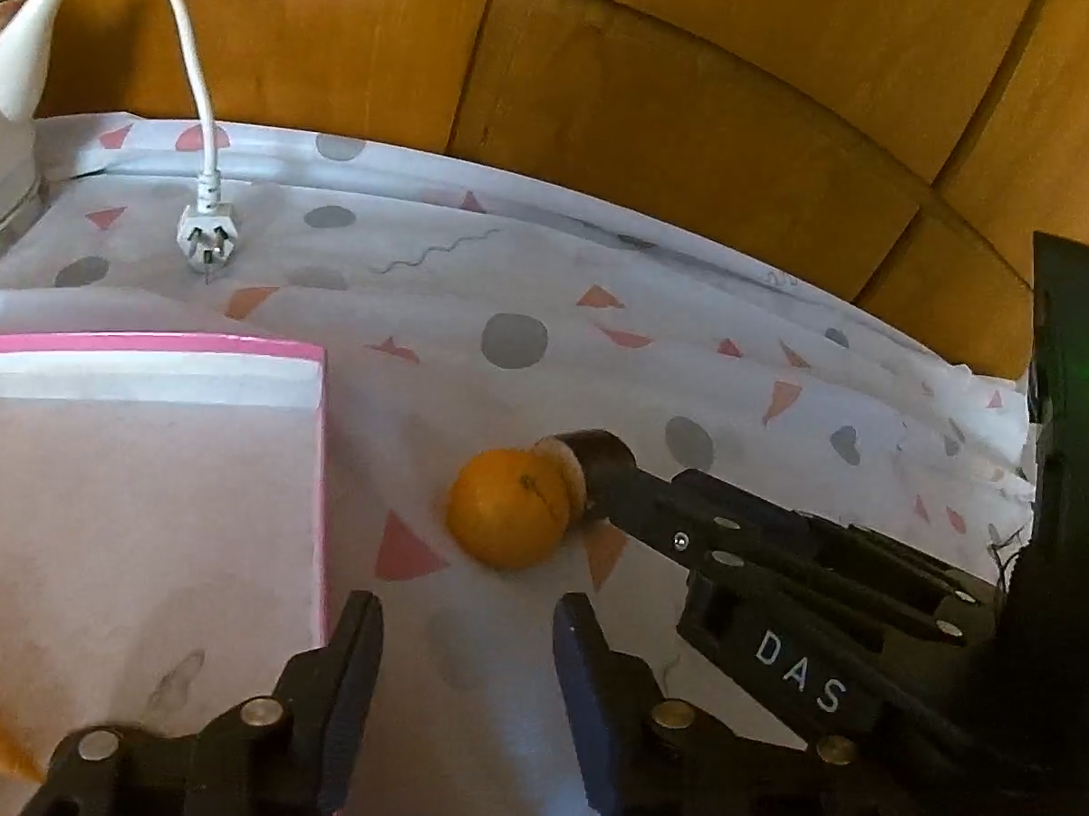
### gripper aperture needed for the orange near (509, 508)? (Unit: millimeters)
40 millimeters

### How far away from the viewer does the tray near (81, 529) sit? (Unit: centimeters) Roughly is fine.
15 centimeters

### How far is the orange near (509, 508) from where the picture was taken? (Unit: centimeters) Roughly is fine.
17 centimeters

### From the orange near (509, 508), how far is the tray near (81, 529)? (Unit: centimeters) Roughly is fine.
14 centimeters

